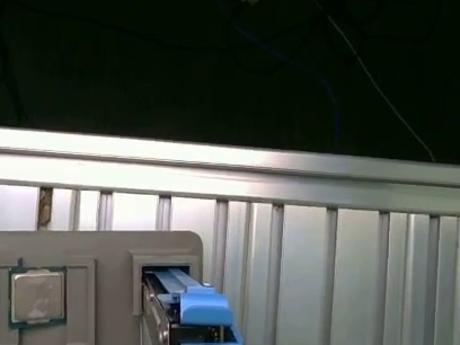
- narrower than 1 cm, the processor chip at (35, 288)?
- nope
- Looking at this photo, what's the depth of the processor chip at (35, 288)?
- 27.9 cm
